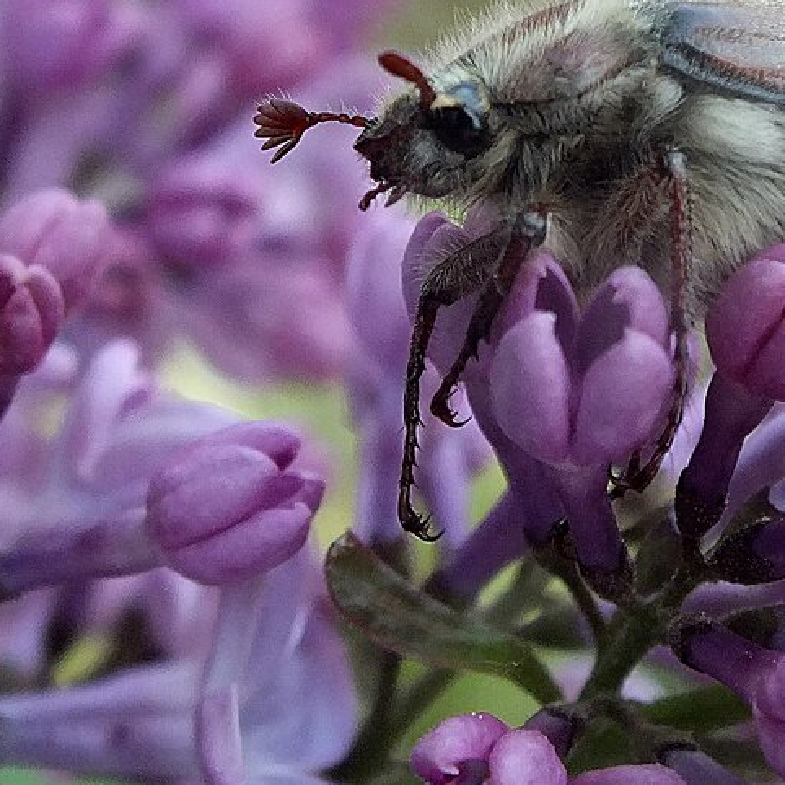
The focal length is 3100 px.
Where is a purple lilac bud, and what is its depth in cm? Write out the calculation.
Location: (580, 388)
Edges: (549, 256), (593, 572)
Span in pixels = √((593 - 549)² + (572 - 256)²) = 319 px
Actual span ≈ 1.1 cm
Depth = focal length × actual span / span in pixels = 3100 × 1.1 / 319 = 10.7 cm
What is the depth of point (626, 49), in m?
0.114
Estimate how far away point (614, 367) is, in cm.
10.6
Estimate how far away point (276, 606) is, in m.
0.119
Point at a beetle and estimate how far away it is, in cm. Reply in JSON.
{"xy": [688, 147], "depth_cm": 11.3}
